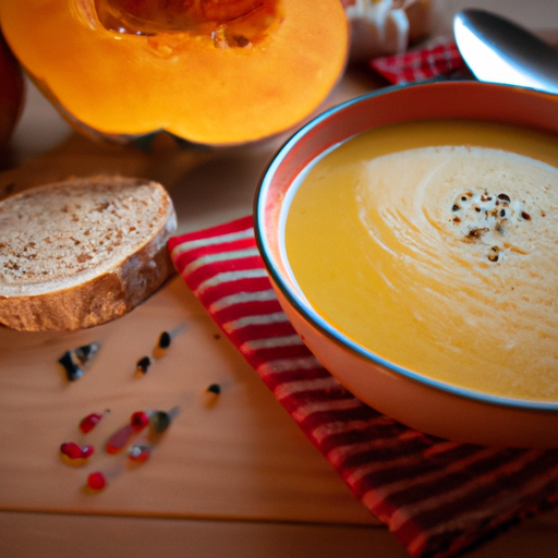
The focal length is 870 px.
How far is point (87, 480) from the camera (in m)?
0.425
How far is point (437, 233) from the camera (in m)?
0.458
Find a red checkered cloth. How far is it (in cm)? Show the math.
Position in the image: (422, 63)
Endpoints: (373, 69), (462, 59)
Size in pixels = sqrt((462 - 373)^2 + (69 - 59)^2) = 90 px
Physical size ≈ 6.5 cm
Depth = focal length * physical size / size in pixels = 870 * 6.5 / 90 = 62.8 cm
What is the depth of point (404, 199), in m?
0.474
